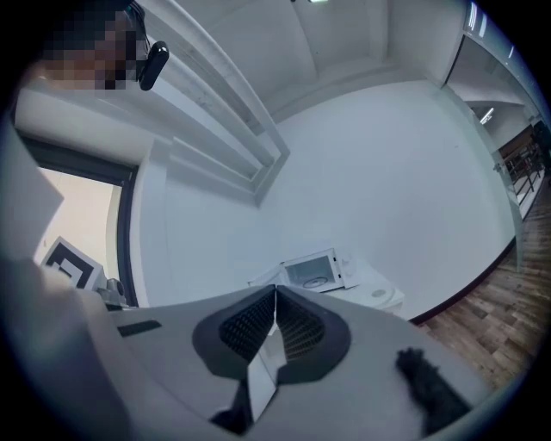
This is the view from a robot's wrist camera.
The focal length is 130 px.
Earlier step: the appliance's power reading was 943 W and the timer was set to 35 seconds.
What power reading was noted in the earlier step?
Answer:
The power reading noted was 943 W.
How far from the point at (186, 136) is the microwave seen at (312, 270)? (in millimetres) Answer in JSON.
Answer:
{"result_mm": 1358}
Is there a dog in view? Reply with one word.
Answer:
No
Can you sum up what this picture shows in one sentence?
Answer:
A round, wide-angle view looks past a gripper with dark ridged jaws toward a white appliance that looks like a microwave, set against a plain white wall.
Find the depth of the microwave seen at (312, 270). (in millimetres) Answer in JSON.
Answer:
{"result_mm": 922}
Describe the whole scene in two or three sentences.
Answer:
The view is of an indoor space with white walls, a pale ceiling and a wood-look floor on the right. A gripper fills the lower part of the picture, with a boxy white appliance just beyond it and a black-and-white square marker on the left. Part of a person with a pixelated face is at the top left, and a glass panel leads to another area on the right.
